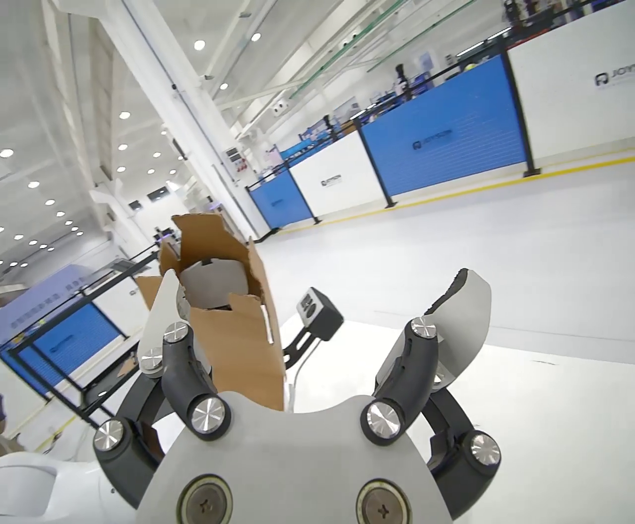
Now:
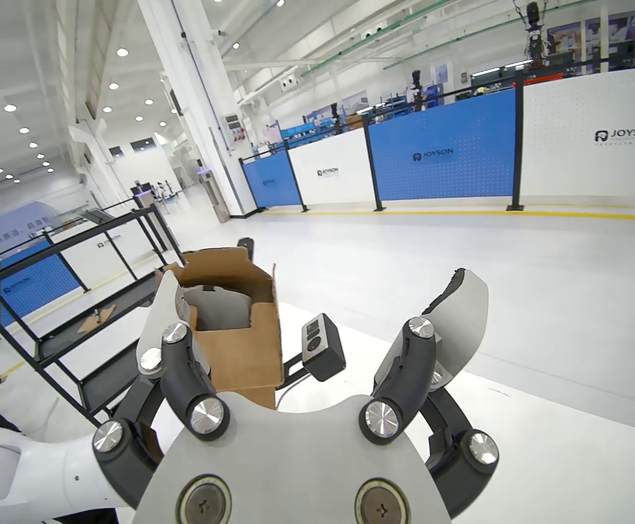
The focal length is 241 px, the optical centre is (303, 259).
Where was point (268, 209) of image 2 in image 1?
[281, 229]
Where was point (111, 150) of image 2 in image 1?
[130, 205]
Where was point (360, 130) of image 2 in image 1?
[354, 133]
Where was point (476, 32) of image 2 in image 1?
[449, 13]
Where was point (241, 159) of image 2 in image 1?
[247, 187]
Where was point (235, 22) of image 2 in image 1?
[218, 64]
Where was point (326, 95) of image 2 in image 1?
[317, 110]
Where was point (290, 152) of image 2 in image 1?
[292, 169]
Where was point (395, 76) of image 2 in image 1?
[380, 76]
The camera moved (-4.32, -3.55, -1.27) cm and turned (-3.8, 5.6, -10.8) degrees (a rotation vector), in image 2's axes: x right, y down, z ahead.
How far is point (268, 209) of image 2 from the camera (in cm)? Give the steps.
Same point in image 1: (281, 229)
Lens distortion: small
Without the rotation = (281, 229) rotated by (3.8, -5.6, 10.8) degrees = (264, 206)
Disparity in x = 264 - 268 = -4 px, too small to triangulate
Depth by eye ≈ 486.0 cm
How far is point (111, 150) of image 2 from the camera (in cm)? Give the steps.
Same point in image 1: (130, 205)
Lens distortion: small
Without the rotation = (130, 205) rotated by (3.8, -5.6, 10.8) degrees = (104, 146)
Disparity in x = 104 - 111 = -7 px, too small to triangulate
Depth by eye ≈ 502.3 cm
